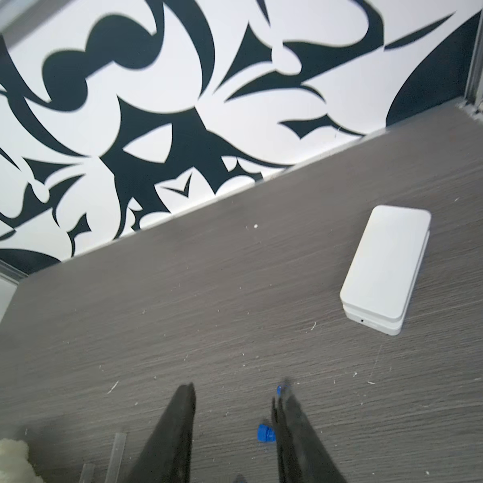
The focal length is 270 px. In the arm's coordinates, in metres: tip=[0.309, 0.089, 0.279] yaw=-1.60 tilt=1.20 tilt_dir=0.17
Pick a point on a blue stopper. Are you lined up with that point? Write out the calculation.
Blue stopper: pixel (265, 435)
Where the gripper would land if lowered straight down: (356, 455)
Offset right in the picture: about -0.095 m
Offset up in the picture: about 0.018 m
Picture right, in the arm's axes = (cos(yaw), sin(yaw)) = (cos(-1.60), sin(-1.60)) = (-0.029, -1.000)
Picture up, in the arm's axes = (-sin(yaw), cos(yaw)) = (1.000, -0.029)
Move = offset right * picture right + offset up * picture up = -0.095 * (-0.029, -1.000) + 0.018 * (1.000, -0.029) = (0.021, 0.094) m
Goal = tip + move = (0.309, 0.089) + (0.021, 0.094) = (0.330, 0.183) m
Distance to move = sqrt(0.021^2 + 0.094^2) = 0.096 m
Lined up (within 0.02 m)? 0.096 >= 0.02, so no
